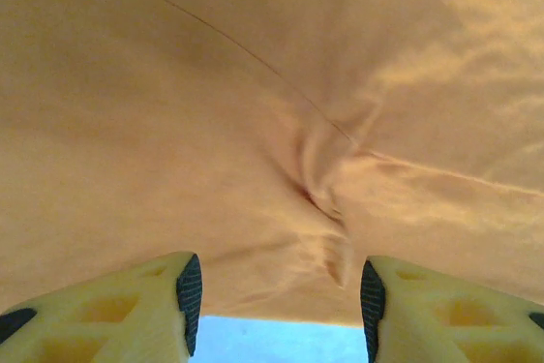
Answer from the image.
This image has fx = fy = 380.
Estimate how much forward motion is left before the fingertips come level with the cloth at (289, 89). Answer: 0.085 m
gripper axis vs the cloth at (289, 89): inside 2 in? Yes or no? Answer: yes
